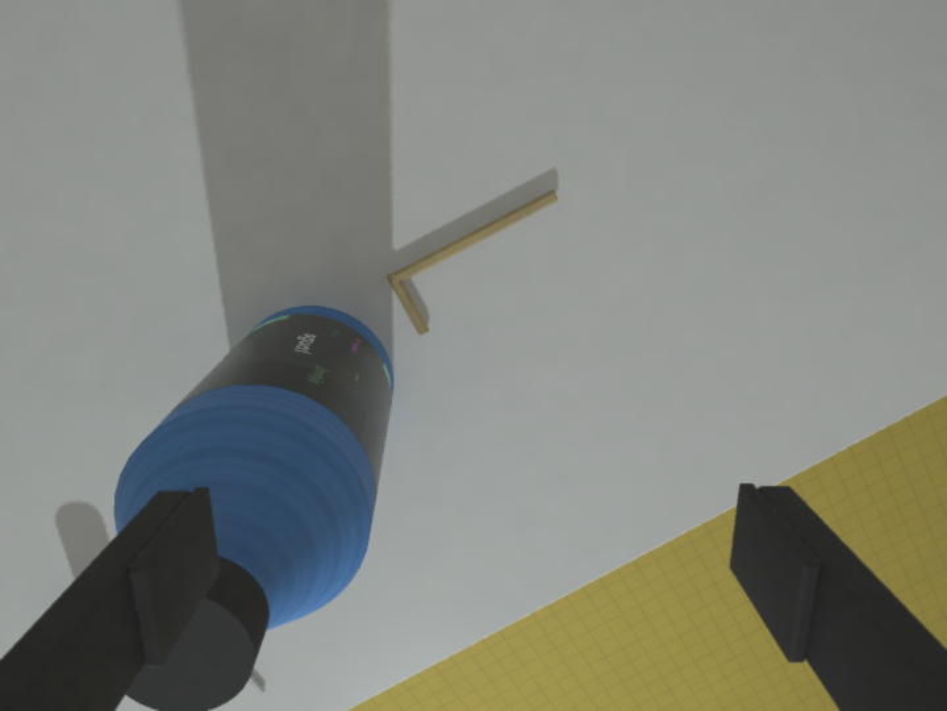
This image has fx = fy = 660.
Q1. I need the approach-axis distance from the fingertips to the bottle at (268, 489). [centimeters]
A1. 4.7

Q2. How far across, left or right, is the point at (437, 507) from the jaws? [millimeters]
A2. 17 left

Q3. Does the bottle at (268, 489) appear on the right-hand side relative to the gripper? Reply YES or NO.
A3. NO

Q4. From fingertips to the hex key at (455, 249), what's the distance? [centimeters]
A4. 17.4

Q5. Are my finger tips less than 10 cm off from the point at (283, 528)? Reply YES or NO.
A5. YES

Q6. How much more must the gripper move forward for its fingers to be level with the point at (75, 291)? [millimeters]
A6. 168

